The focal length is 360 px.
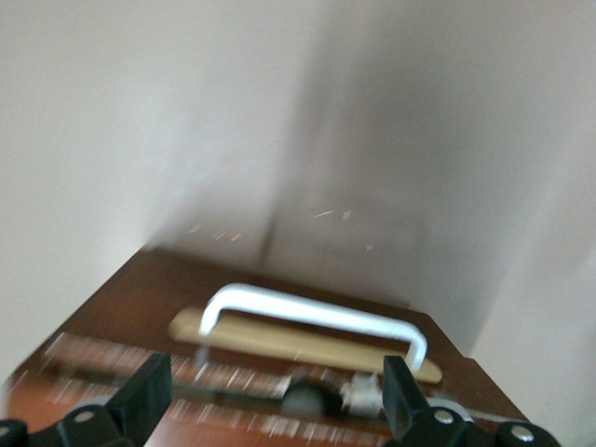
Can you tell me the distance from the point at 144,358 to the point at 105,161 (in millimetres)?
231

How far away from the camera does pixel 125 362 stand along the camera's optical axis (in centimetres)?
21.3

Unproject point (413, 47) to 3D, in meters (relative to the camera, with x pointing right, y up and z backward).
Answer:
(0.112, 0.180, -0.358)

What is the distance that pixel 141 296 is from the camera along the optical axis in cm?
28.2

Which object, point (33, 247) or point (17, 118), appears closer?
point (17, 118)

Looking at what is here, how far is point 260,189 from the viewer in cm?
38.5

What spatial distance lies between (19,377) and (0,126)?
27.4cm

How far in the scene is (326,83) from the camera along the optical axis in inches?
14.21

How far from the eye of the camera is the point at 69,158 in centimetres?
36.0

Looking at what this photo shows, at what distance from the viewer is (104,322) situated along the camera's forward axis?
0.240 metres

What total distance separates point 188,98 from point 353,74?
0.543 ft

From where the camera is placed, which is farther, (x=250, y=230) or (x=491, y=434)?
(x=250, y=230)

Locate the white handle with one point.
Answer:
[313,317]

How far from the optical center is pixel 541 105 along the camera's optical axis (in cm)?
38.5

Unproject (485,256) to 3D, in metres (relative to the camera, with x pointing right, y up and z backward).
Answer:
(0.221, -0.035, -0.429)

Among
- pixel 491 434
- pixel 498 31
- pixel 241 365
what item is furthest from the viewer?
pixel 498 31

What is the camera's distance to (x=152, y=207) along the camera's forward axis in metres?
0.380

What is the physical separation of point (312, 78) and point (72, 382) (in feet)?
1.036
